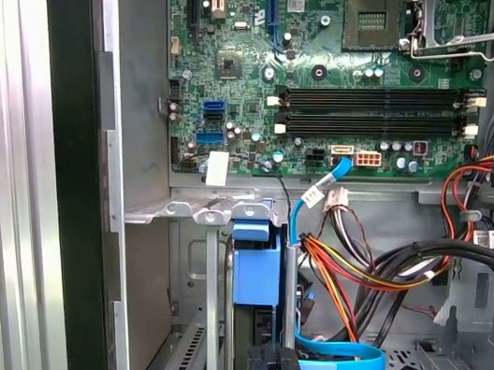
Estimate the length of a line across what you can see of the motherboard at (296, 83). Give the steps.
True size ≈ 24.1 cm
Edges: (170, 81), (482, 86)
Size in the image = √((482 − 170)² + (86 − 81)²) = 312 px
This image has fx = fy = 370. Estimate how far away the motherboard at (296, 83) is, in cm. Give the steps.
Distance = focal length × true size / size in the image = 370 × 24.1 / 312 = 28.6 cm
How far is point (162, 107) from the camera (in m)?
0.288
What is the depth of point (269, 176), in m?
0.311
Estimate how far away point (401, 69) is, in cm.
28.3
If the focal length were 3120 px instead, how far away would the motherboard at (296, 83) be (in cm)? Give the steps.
Distance = focal length × true size / size in the image = 3120 × 24.1 / 312 = 241.0 cm
